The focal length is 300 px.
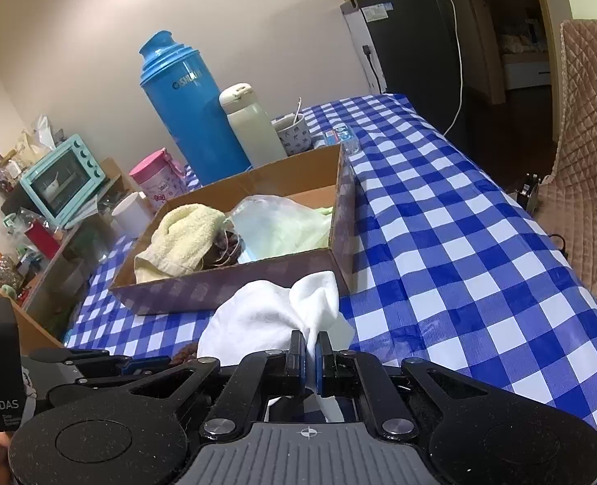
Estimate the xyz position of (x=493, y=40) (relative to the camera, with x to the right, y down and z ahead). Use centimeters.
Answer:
(159.8, -174.8, 173.4)

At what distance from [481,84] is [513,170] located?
1253 millimetres

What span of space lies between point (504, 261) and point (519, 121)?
2.333 meters

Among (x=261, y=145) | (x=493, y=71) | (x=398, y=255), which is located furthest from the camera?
(x=493, y=71)

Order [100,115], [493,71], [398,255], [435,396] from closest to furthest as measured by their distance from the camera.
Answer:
[435,396]
[398,255]
[100,115]
[493,71]

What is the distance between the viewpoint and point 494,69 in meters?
1.904

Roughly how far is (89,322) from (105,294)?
0.073 metres

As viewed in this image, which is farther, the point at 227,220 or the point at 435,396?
the point at 227,220

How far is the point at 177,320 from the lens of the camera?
0.370 m

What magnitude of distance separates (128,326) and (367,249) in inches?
14.67

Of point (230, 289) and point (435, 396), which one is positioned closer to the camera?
point (435, 396)

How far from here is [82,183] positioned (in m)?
1.149

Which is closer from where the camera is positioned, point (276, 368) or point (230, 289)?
point (276, 368)

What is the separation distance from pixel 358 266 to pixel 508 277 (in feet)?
0.512

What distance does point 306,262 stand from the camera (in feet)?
0.894

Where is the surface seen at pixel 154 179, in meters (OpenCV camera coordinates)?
(-0.298, -0.134, 0.575)

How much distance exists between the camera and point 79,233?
1.098 metres

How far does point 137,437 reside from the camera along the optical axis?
46 mm

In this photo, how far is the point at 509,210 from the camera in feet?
0.936

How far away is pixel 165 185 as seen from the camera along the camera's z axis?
1.941 feet

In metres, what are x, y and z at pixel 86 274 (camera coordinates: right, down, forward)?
(-0.948, 0.124, 1.120)

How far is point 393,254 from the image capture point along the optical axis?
0.310 metres

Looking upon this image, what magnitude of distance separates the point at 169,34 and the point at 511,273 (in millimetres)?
631
